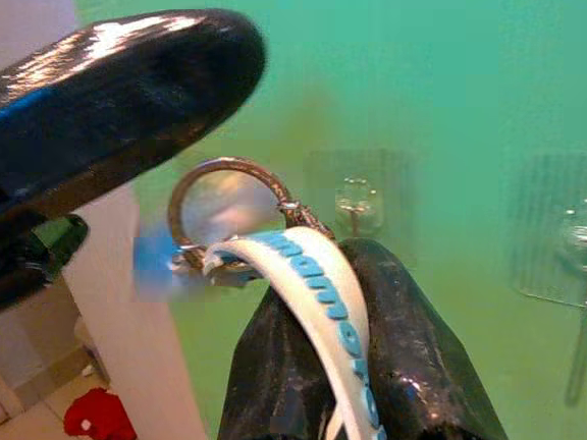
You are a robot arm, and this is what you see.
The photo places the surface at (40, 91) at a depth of 0.07 m.
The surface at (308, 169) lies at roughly 0.20 m from the camera.
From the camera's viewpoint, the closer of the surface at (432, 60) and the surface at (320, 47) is the surface at (432, 60).
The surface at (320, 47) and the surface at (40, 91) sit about 0.13 m from each other.
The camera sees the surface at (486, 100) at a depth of 0.14 m.
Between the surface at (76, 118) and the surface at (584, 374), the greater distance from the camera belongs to the surface at (584, 374).
